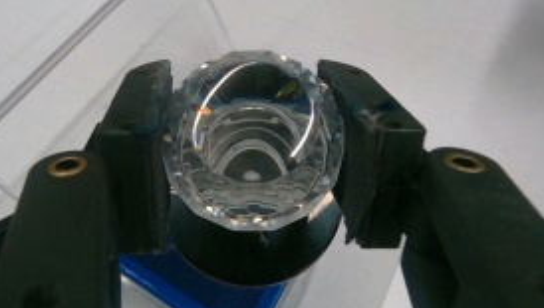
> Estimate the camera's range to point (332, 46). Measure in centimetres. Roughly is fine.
Approx. 29 cm.
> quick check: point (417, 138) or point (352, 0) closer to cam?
Point (417, 138).
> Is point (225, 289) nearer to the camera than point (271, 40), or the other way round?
Point (225, 289).
